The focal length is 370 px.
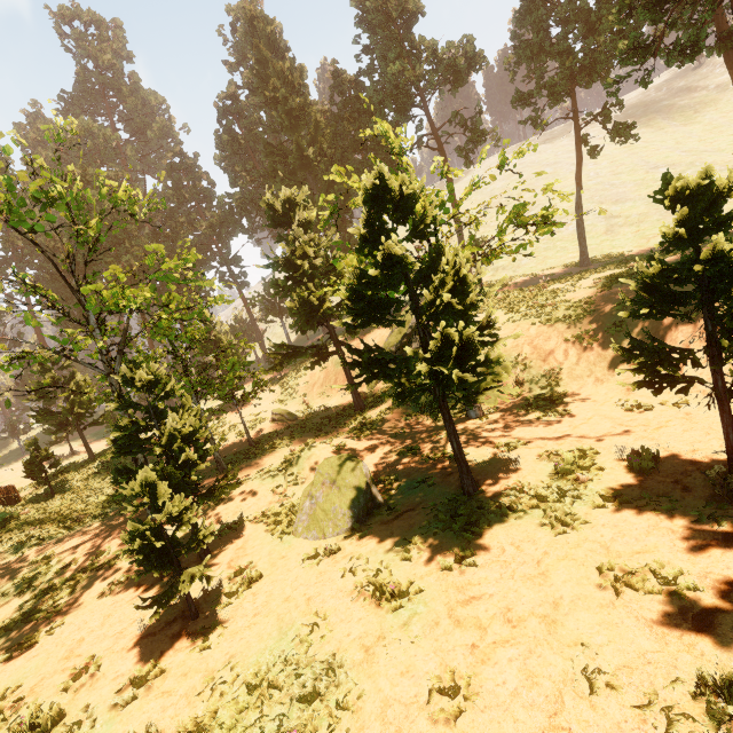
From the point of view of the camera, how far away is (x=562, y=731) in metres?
4.33

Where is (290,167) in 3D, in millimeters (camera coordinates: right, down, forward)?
(-7657, -19976, 36844)

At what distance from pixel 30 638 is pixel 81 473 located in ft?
57.4

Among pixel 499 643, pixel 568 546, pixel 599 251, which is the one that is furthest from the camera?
pixel 599 251

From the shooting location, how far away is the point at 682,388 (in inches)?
307

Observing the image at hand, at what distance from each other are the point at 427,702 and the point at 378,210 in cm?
945

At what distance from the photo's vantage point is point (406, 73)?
28750mm

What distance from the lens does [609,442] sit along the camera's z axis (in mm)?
10500

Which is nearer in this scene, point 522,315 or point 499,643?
point 499,643

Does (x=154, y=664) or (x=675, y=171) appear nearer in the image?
(x=154, y=664)

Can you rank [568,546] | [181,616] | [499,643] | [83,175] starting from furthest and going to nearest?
[83,175] > [181,616] > [568,546] > [499,643]

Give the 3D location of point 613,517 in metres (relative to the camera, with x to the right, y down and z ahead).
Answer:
(5.05, 3.08, 7.50)

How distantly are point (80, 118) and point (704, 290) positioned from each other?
71.5 meters

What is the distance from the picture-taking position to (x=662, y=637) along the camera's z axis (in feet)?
16.4

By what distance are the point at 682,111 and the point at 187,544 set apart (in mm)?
100673

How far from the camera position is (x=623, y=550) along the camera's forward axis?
6.62 meters

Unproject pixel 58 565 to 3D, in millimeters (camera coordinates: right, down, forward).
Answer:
(-11059, 7146, 13180)

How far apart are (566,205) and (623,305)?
126 ft

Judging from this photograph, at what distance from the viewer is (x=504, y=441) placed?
12602 millimetres

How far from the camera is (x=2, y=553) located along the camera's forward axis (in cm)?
1508

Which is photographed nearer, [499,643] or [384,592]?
[499,643]

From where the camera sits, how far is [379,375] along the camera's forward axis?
935 centimetres

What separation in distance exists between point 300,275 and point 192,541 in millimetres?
14120
